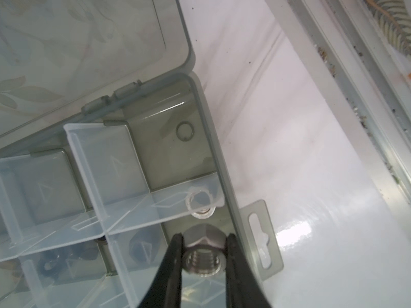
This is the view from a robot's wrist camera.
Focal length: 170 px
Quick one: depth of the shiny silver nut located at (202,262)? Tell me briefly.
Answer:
Looks like 93 mm.
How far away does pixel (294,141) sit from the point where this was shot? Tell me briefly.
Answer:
131 mm, roughly.
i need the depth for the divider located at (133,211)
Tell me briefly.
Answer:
Approximately 122 mm.
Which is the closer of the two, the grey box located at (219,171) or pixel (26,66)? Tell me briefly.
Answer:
The closer one is the grey box located at (219,171).
